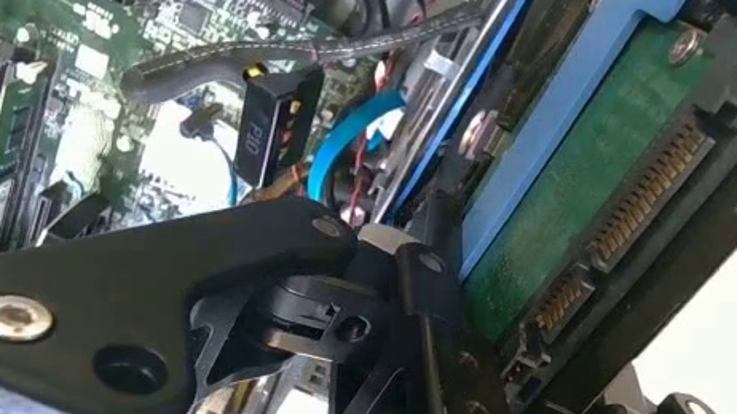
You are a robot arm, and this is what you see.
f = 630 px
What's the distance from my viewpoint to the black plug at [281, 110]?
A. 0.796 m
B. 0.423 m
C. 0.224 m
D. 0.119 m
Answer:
D. 0.119 m
